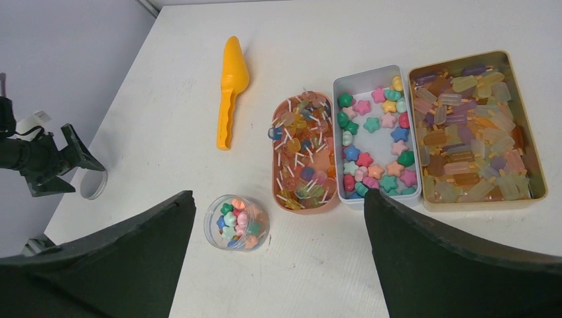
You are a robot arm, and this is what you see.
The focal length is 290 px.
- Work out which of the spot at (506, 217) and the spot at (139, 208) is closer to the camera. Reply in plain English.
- Going with the spot at (506, 217).
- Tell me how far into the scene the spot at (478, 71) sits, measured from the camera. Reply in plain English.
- It's about 15 in away.
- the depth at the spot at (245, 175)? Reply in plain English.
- 20 in, roughly.
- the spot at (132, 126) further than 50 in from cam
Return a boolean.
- False
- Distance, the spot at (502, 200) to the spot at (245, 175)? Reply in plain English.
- Just about 15 in.
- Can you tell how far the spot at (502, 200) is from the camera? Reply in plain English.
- About 13 in.
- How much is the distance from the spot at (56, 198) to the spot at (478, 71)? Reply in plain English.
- Estimated: 40 in.
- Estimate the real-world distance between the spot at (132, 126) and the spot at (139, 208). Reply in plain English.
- About 9 in, straight-line.
